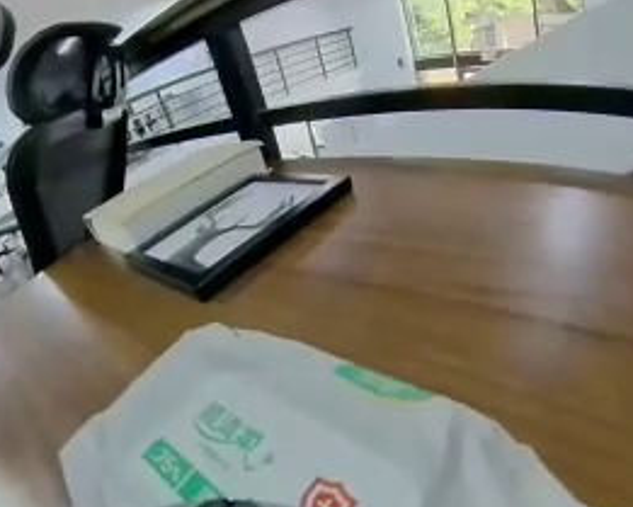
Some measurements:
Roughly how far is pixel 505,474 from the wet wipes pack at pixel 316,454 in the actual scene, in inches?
roughly 2.3 inches
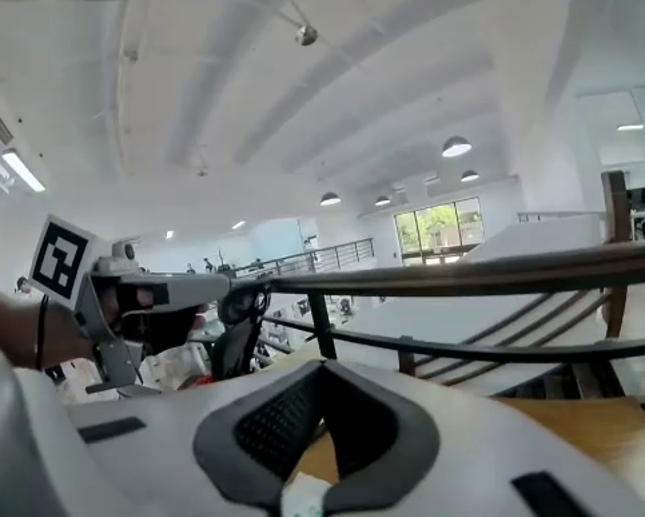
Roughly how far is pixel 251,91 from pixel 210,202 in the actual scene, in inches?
roughly 113.9 inches
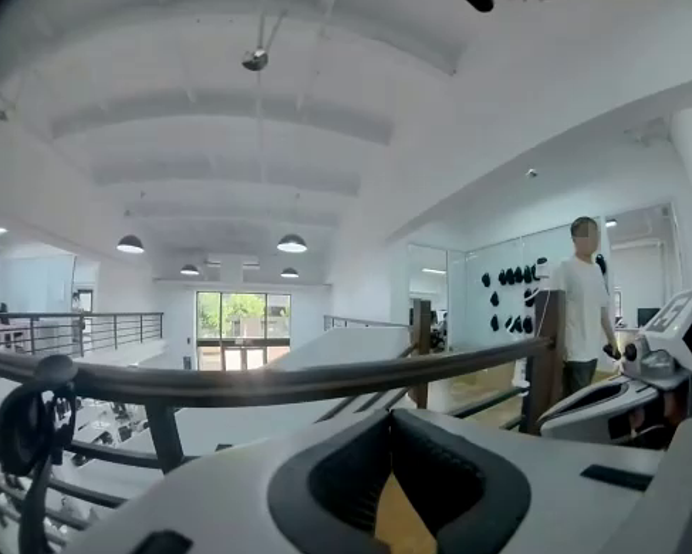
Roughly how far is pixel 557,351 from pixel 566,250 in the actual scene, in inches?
roughly 87.5 inches
